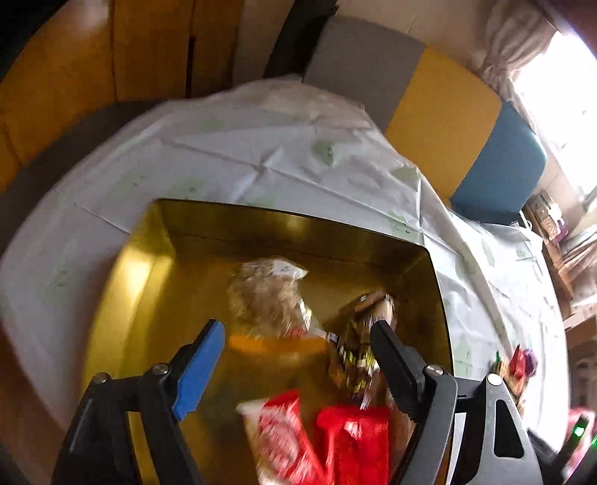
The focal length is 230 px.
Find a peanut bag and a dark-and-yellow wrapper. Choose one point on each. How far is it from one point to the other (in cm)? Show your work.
Peanut bag: at (269, 295), depth ≈ 16.5 cm
Dark-and-yellow wrapper: at (355, 354), depth ≈ 15.5 cm
Offset across the image ≈ 7.7 cm
Depth offset = 16.5 - 15.5 = 1.0 cm
Straight-line distance = √(offset across the image² + depth offset²) = √(7.7² + 1.0²) = 7.8 cm
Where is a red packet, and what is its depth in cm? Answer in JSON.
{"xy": [355, 444], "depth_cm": 12.9}
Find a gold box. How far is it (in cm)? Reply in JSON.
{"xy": [123, 284], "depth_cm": 14.9}
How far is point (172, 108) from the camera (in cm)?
35.7
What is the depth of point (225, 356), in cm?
16.9
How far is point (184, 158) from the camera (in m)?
0.275
